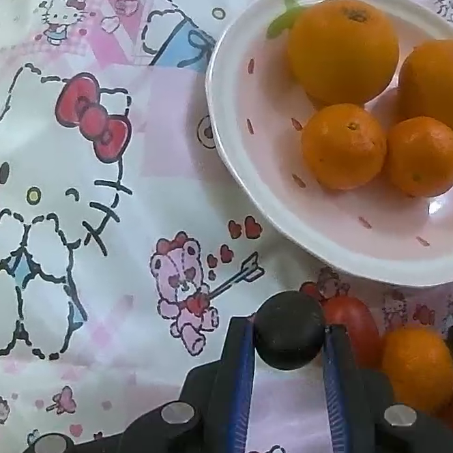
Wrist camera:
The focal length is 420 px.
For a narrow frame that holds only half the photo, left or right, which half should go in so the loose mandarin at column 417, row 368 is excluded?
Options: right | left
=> left
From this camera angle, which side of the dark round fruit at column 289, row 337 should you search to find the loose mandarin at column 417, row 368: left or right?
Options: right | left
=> right
